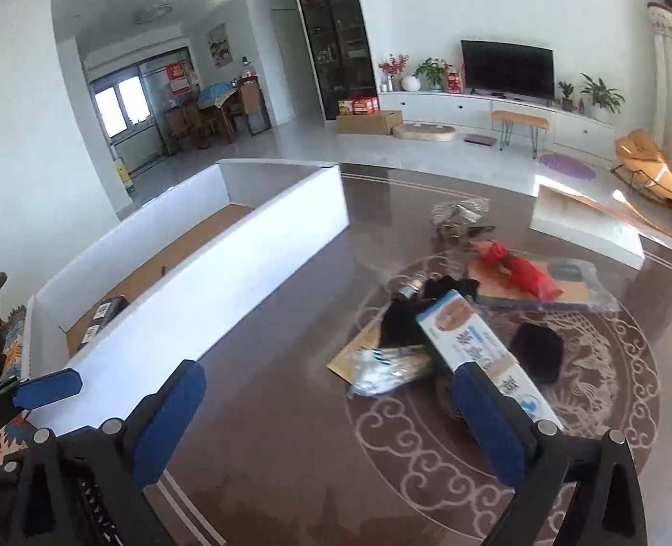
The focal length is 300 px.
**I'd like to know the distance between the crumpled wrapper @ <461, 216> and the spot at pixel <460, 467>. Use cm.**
around 28.7cm

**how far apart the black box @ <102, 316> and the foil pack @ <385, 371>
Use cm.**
around 39.3cm

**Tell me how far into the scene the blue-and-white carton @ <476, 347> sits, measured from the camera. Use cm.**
around 18.4cm

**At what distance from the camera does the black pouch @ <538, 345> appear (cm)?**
around 18.9cm

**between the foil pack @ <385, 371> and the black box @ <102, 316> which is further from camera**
the black box

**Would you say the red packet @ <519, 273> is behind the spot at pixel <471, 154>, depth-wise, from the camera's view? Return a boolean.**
false

